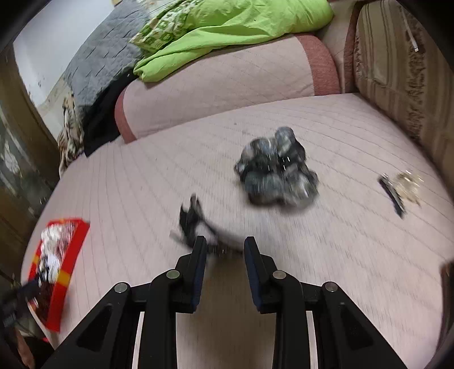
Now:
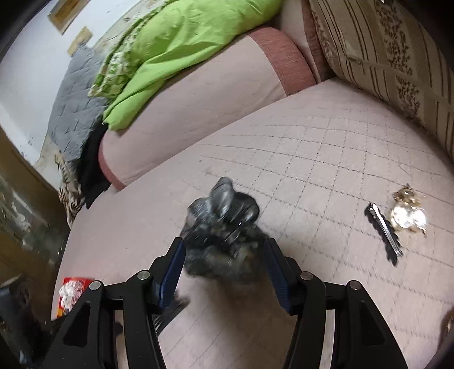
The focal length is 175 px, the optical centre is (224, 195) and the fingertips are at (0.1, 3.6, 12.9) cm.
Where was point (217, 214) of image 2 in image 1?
[276, 152]
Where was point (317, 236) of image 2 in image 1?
[346, 188]
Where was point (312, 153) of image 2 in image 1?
[339, 137]
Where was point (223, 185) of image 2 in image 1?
[282, 132]
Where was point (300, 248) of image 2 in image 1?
[334, 193]
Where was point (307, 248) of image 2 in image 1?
[340, 194]
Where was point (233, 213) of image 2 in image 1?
[290, 153]
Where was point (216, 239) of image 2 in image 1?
[274, 170]
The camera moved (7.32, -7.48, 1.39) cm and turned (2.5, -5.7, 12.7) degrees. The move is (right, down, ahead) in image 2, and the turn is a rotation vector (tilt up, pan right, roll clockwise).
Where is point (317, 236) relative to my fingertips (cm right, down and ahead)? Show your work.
Same point in image 1: (346, 188)
Lens distortion: too large to triangulate
Depth ~ 14.7 cm
Right of the camera ~ 8.9 cm
Down from the camera ~ 3.9 cm
From the fingertips = (right, down, depth) - fingertips = (8.9, 3.9, 14.7) - (0.1, 3.6, 12.9) = (8.8, 0.3, 1.8) cm
Between the fingers? no
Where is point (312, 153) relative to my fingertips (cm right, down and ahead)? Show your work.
Same point in image 1: (339, 137)
Lens distortion: too large to triangulate
Depth ~ 20.8 cm
Right of the camera ~ 11.8 cm
Down from the camera ~ -5.5 cm
From the fingertips = (right, down, depth) - fingertips = (11.8, -5.5, 20.8) - (0.1, 3.6, 12.9) = (11.7, -9.1, 7.9) cm
Between the fingers? no
